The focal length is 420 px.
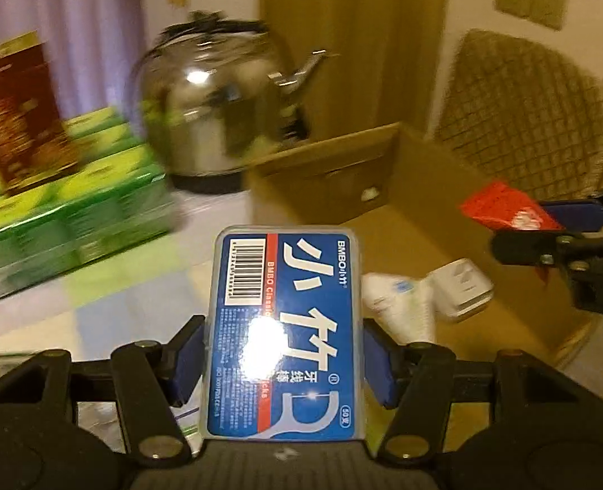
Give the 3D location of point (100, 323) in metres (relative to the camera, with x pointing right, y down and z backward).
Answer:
(-0.213, 0.086, -0.409)

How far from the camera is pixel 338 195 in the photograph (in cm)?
51.3

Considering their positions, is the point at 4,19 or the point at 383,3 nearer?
the point at 383,3

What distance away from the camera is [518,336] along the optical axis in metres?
0.41

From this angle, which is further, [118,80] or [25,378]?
[118,80]

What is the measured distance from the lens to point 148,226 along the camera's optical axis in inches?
19.31

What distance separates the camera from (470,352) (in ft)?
1.30

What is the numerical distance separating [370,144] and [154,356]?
43.2 centimetres

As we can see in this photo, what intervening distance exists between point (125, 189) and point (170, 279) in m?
0.12

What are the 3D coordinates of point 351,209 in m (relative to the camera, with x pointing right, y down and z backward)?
(0.065, -0.046, -0.542)

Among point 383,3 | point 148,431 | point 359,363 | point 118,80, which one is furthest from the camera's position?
point 118,80

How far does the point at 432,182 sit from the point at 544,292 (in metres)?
0.19

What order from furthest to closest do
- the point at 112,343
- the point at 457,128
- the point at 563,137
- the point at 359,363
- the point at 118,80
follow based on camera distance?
the point at 118,80 → the point at 457,128 → the point at 563,137 → the point at 112,343 → the point at 359,363

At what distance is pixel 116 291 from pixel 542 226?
42.1 cm

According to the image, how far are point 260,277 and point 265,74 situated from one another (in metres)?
0.48

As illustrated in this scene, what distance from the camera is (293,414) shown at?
0.12 m

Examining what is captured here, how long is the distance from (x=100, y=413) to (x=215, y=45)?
47.3cm

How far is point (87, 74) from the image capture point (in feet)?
3.87

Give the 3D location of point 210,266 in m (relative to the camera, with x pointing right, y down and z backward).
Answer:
(-0.106, 0.025, -0.483)

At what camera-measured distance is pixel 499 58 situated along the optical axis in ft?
2.39

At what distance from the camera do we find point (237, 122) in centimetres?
55.8

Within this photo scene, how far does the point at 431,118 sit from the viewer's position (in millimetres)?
995
